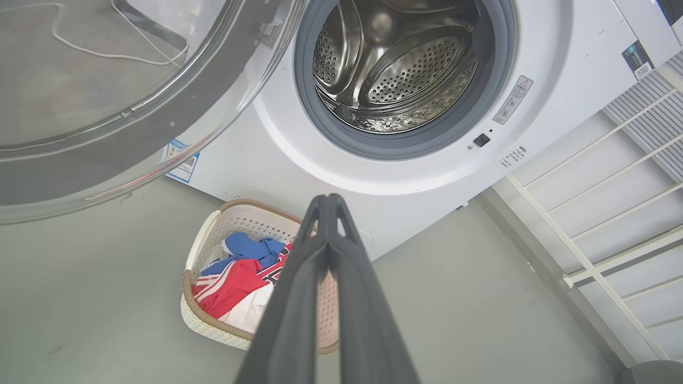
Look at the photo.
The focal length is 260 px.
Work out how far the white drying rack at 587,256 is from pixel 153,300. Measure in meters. about 2.18 meters
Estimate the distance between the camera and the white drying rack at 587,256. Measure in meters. about 1.55 meters
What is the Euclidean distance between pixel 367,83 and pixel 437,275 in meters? about 0.72 meters
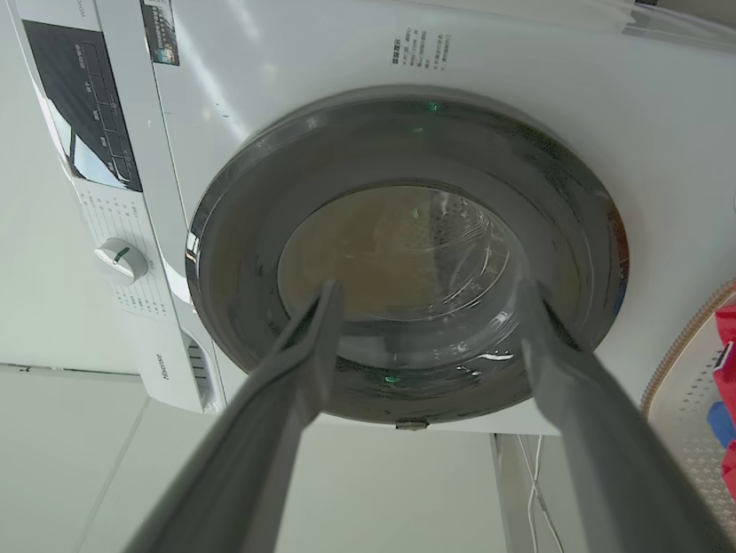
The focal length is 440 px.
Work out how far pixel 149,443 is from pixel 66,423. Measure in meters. about 0.27 meters
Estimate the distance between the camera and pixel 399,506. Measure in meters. about 1.31 meters
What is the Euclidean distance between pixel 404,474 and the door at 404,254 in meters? about 1.05 meters
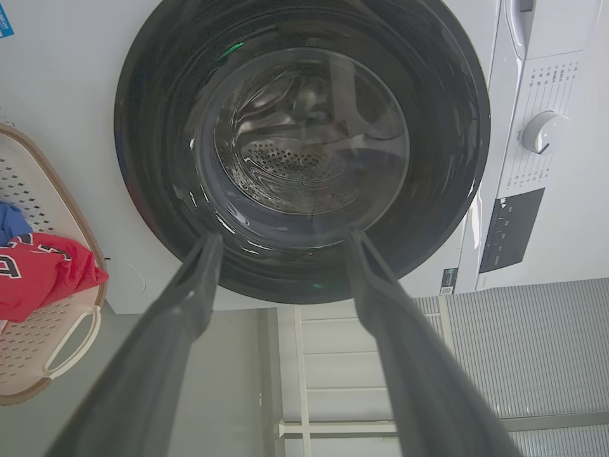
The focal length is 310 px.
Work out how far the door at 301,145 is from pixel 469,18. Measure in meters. about 0.26 meters
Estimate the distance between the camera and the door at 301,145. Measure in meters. about 0.48 meters
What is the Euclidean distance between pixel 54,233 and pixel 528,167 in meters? about 0.72 meters
